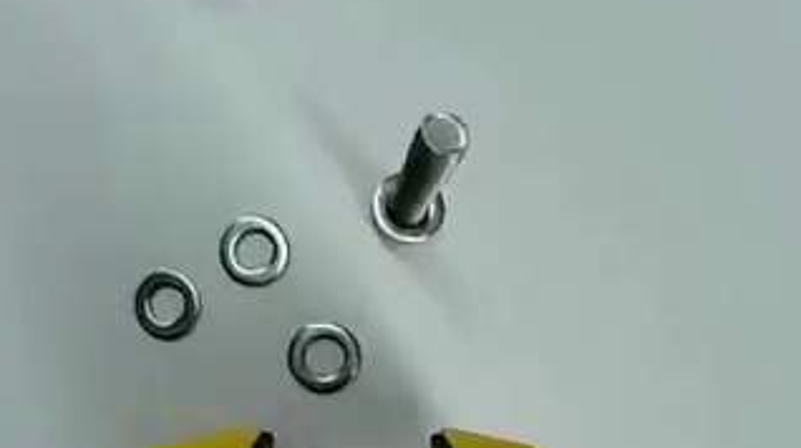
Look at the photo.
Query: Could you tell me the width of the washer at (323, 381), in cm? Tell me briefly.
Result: The real-world width of the washer at (323, 381) is close to 2.0 cm.
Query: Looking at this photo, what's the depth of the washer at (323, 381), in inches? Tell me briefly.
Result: The washer at (323, 381) lies at roughly 5.4 in from the camera.
